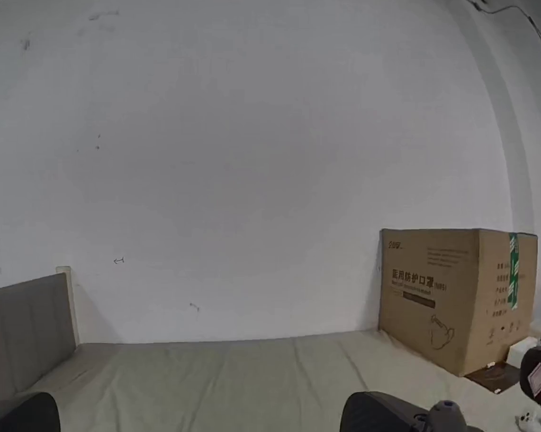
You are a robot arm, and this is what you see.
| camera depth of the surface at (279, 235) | 46.9 inches |
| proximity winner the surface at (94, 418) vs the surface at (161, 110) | the surface at (94, 418) |
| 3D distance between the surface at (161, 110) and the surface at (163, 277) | 30.3 inches |
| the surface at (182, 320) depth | 41.8 inches |
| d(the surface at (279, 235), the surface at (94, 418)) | 38.7 inches |
